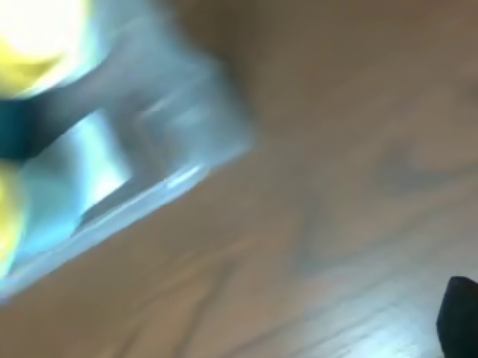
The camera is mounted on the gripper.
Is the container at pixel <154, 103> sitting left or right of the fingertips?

left

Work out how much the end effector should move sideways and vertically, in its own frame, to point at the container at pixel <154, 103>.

Left by 4.5 cm, down by 6.5 cm

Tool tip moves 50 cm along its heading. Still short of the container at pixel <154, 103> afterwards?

No

